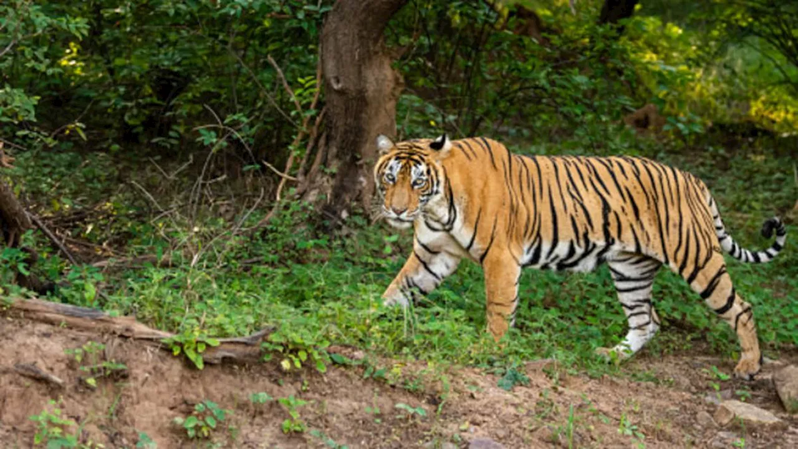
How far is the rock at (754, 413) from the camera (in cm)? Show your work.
Edge pixels: (714, 416), (782, 420)
True size ≈ 36.9 cm
Size in pixels = √((782 − 714)² + (420 − 416)²) = 68 px
Focal length ≈ 1960 px
Distance = focal length × true size ÷ size in pixels = 1960 × 36.9 ÷ 68 = 1063.6 cm
